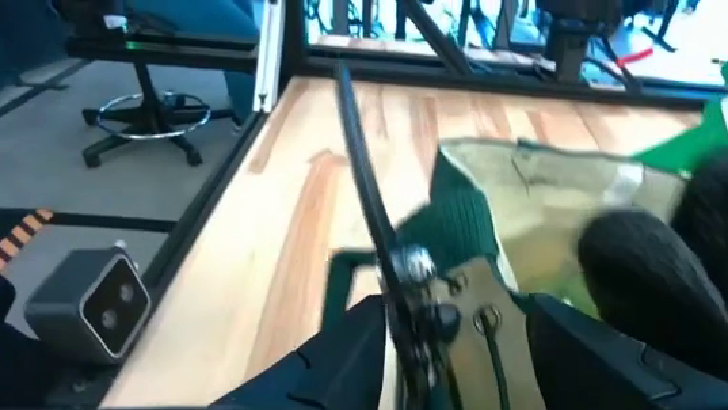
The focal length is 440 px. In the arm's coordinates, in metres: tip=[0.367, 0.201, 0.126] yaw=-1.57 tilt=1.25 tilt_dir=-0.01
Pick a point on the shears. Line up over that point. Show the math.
Shears: at (420, 326)
Going straight down, the gripper lands at: (466, 316)
Error right in the picture: about -0.011 m
Error up in the picture: about -0.006 m
Picture right, in the arm's axes = (cos(yaw), sin(yaw)) = (cos(-1.57), sin(-1.57)) = (0.001, -1.000)
Picture up, in the arm's axes = (-sin(yaw), cos(yaw)) = (1.000, 0.001)
Move = error right * picture right + error up * picture up = -0.011 * (0.001, -1.000) + (-0.006) * (1.000, 0.001) = (-0.006, 0.011) m
Target = tip + move = (0.367, 0.201) + (-0.006, 0.011) = (0.361, 0.212) m
Length of the move = sqrt((-0.006)^2 + 0.011^2) = 0.013 m
Lined up before moving (within 0.02 m)? 0.013 < 0.02, so yes
